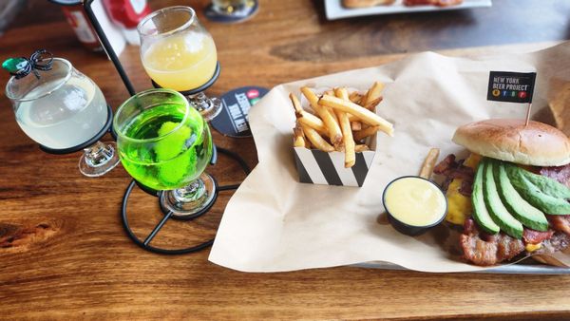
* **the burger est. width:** 12 centimeters
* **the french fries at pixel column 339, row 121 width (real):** 9 centimeters
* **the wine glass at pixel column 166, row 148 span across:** 8 centimeters
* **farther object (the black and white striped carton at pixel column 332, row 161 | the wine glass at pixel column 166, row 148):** The black and white striped carton
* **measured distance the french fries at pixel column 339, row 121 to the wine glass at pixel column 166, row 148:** 16 centimeters
